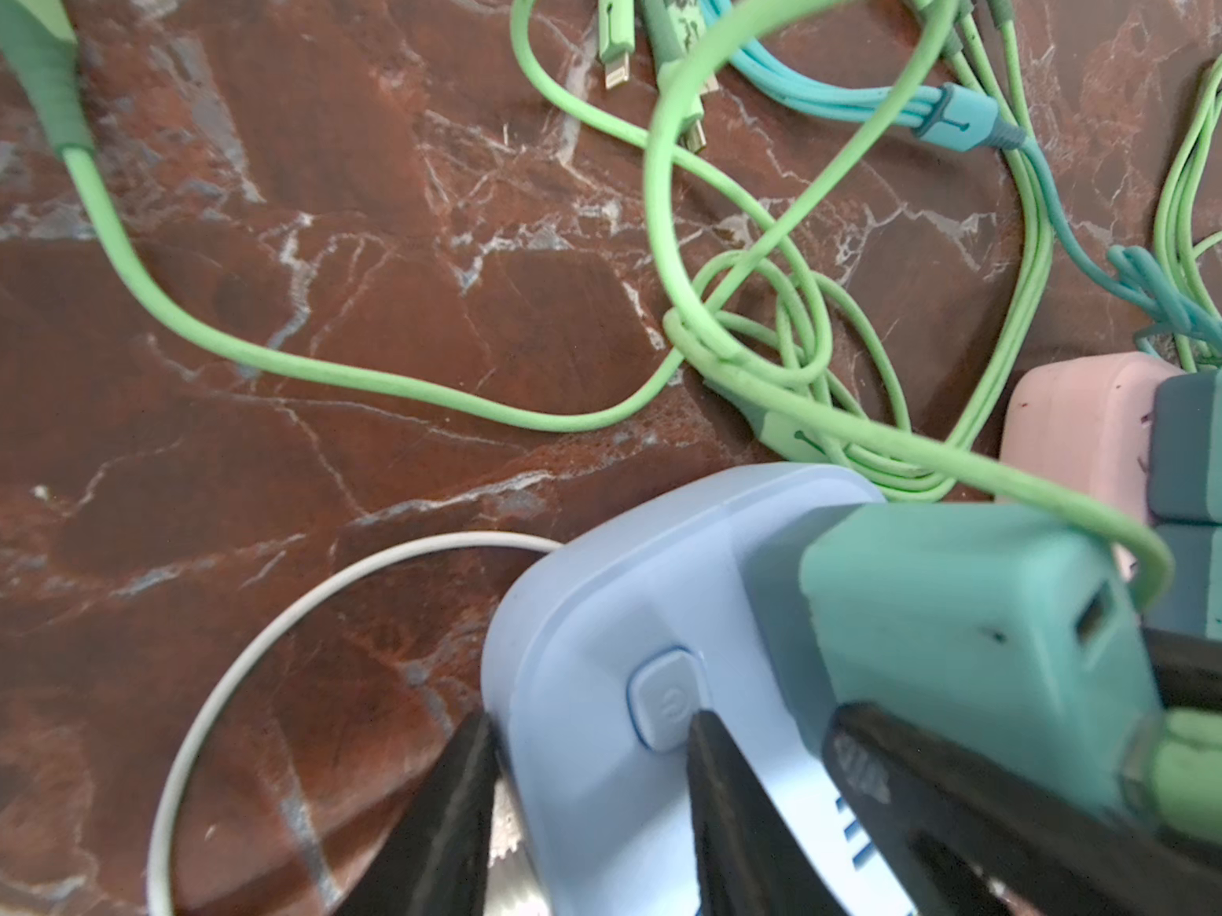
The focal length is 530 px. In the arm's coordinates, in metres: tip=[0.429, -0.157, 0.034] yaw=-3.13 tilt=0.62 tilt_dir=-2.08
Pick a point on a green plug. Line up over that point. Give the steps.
Green plug: at (15, 4)
Where the gripper would land: (586, 748)
Error right in the image ≈ -0.091 m
Error up in the image ≈ 0.115 m
Image right, in the arm's axes = (cos(yaw), sin(yaw)) = (cos(-3.13), sin(-3.13)) = (-1.000, -0.012)
Image up, in the arm's axes = (-sin(yaw), cos(yaw)) = (0.012, -1.000)
Move = error right × image right + error up × image up = -0.091 × (-1.000, -0.012) + 0.115 × (0.012, -1.000) = (0.092, -0.114) m
Goal = tip + move = (0.429, -0.157) + (0.092, -0.114) = (0.521, -0.271) m
Distance to move = √(0.092² + (-0.114)²) = 0.146 m
Lined up before moving (within 0.02 m)? 0.146 ≥ 0.02, so no
